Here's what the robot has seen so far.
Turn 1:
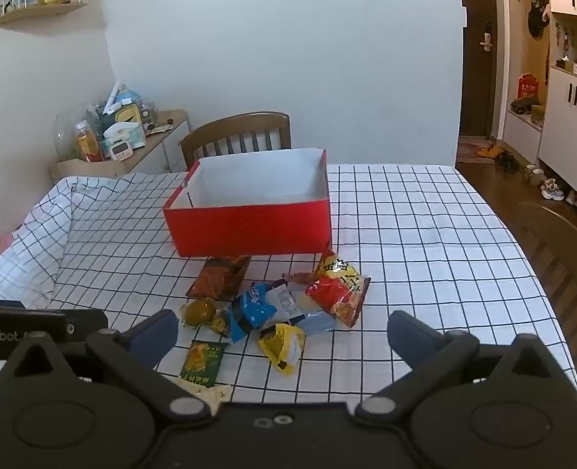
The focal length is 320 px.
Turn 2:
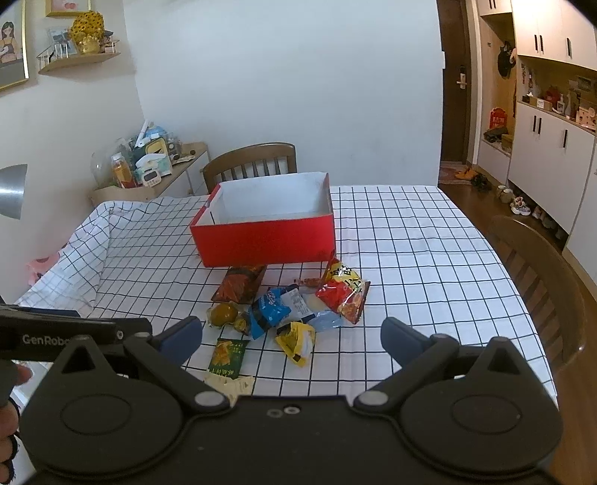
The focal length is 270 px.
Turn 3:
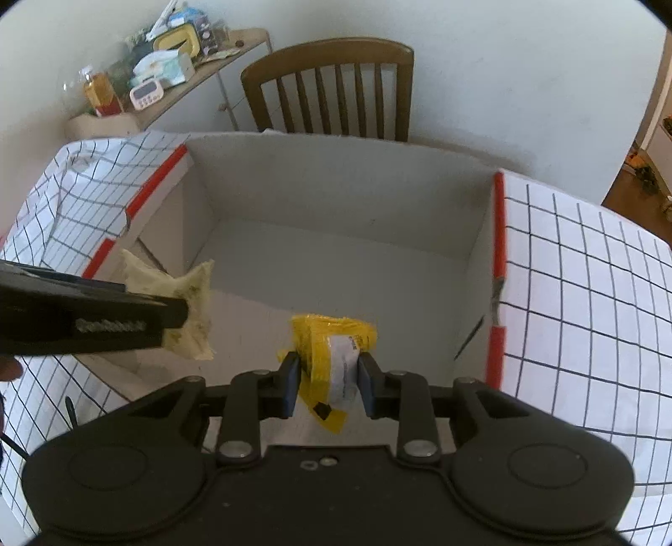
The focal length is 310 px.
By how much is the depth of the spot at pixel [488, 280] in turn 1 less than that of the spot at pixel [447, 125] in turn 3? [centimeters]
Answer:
45.3 cm
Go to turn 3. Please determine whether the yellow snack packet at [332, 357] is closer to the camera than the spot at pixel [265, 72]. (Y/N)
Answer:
Y
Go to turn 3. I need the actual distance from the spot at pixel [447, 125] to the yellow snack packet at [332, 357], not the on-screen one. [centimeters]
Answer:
approx. 104.5 cm
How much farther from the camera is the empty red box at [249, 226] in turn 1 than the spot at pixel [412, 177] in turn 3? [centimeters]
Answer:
30.0 cm
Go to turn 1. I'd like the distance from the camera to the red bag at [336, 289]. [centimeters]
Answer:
approx. 40.9 cm
